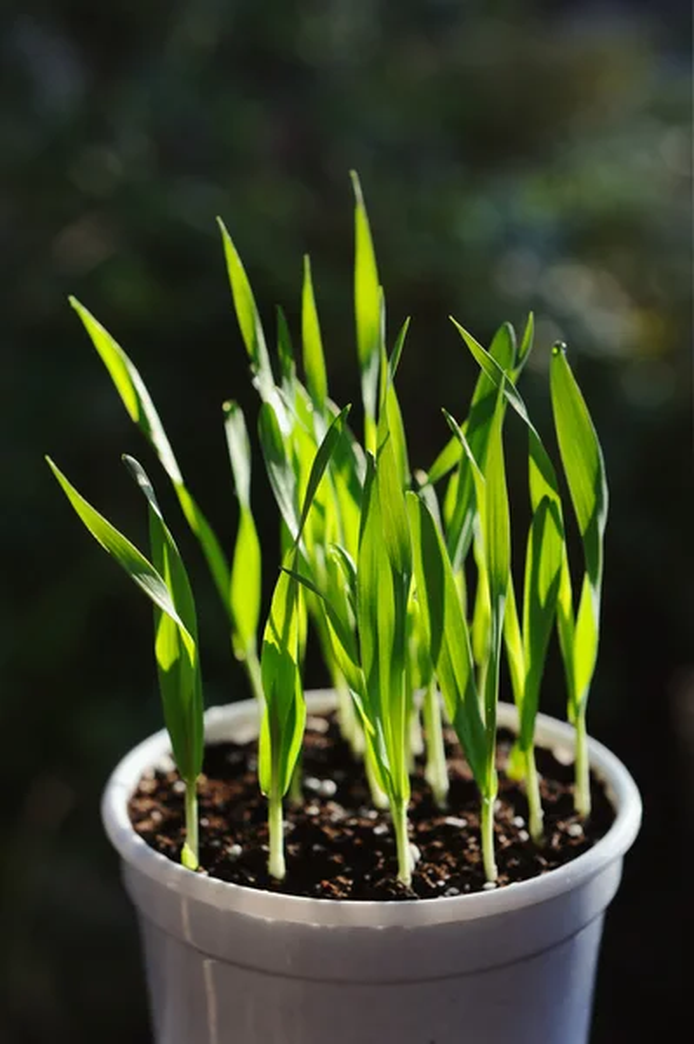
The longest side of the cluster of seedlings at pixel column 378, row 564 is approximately 12.8 cm.
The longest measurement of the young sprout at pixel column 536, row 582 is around 8.9 cm.
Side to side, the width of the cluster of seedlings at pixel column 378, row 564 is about 8.7 cm.
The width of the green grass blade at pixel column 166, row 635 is 0.7 cm.
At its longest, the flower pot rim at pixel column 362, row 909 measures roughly 9.1 cm.
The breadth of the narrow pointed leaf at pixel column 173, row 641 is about 0.8 cm.
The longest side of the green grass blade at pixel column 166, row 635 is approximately 6.2 cm.
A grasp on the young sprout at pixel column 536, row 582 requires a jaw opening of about 0.8 cm.
